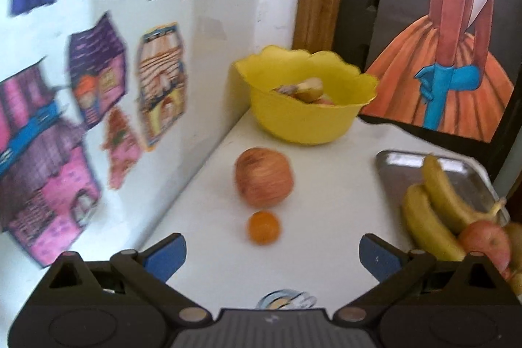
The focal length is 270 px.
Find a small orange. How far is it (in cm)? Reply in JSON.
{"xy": [263, 224], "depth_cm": 25.0}
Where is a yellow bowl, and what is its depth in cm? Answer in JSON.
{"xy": [292, 120], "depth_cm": 35.5}
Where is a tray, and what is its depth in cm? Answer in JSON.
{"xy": [397, 168], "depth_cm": 39.1}
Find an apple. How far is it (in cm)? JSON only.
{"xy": [485, 237], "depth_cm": 21.1}
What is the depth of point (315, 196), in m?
0.322
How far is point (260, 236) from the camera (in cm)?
24.8
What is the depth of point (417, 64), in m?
0.653
